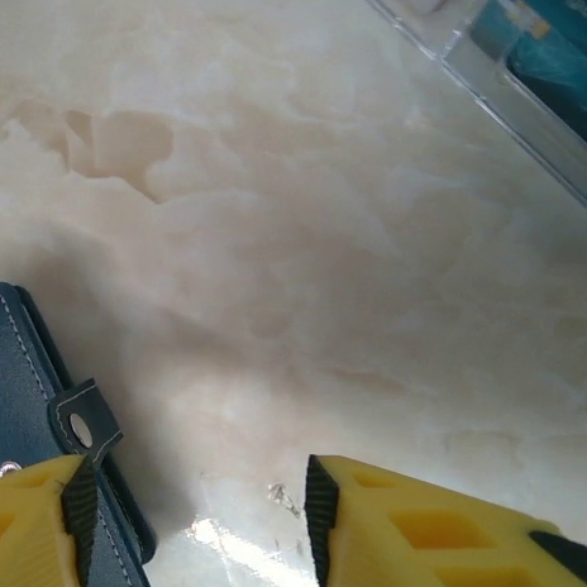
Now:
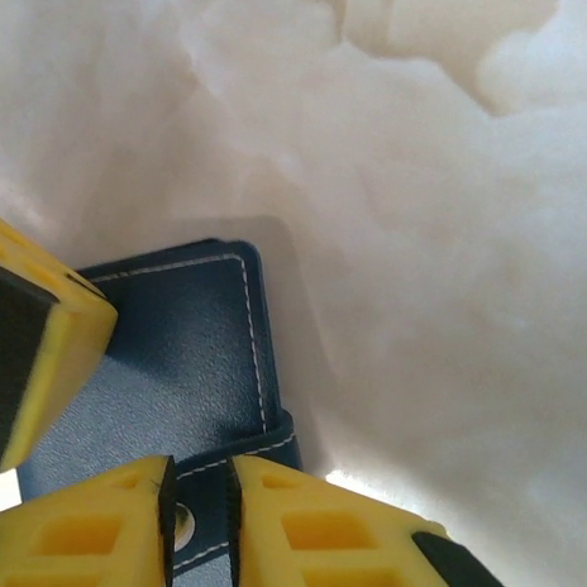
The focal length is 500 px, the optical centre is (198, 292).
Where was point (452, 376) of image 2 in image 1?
[170, 356]
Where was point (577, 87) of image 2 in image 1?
[191, 185]
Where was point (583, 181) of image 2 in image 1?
[206, 232]
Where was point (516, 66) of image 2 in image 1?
[161, 176]
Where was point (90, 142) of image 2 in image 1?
out of view
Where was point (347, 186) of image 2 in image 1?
[88, 254]
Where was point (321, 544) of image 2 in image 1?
on the gripper
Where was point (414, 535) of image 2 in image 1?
on the gripper
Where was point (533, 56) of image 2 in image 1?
[168, 171]
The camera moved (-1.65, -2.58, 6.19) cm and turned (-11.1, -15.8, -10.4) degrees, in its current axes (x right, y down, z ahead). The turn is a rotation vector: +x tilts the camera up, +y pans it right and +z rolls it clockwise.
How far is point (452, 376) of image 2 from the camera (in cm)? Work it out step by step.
Match in image 1: (170, 356)
Lens distortion: small
Without the rotation = (170, 356) rotated by (11.1, 15.8, 10.4) degrees = (307, 266)
Shift in x = 307 - 452 = -145 px
Pixels from centre = 307 - 198 = 109 px
Depth = (focal length · move right - pixels from centre · move ahead) / shift = (500 · (-1.65) - 109 · 6.19) / (-145) = (-825 - 674.71) / (-145) = -1499.71 / (-145) = 10.3 cm
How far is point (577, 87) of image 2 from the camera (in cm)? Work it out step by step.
Match in image 1: (191, 185)
Lens distortion: small
Without the rotation = (191, 185) rotated by (11.1, 15.8, 10.4) degrees = (367, 85)
Shift in x = 367 - 577 = -210 px
Pixels from centre = 367 - 198 = 169 px
Depth = (focal length · move right - pixels from centre · move ahead) / shift = (500 · (-1.65) - 169 · 6.19) / (-210) = (-825 - 1046.11) / (-210) = -1871.11 / (-210) = 8.9 cm
